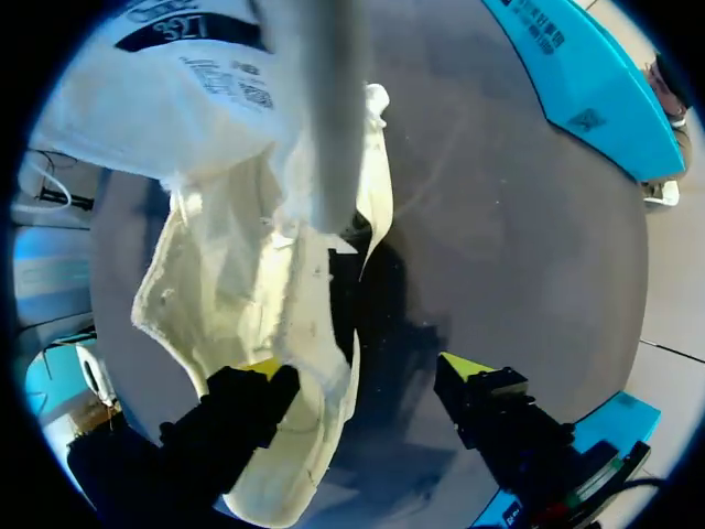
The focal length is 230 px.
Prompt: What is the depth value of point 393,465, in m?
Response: 0.177 m

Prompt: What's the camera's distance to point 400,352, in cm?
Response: 17.0 cm

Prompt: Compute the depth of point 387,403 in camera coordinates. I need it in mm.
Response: 172 mm

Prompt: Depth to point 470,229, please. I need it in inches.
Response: 6.6 in

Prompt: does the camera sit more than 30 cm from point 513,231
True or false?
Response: false

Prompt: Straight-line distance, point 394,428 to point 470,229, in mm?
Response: 183 mm

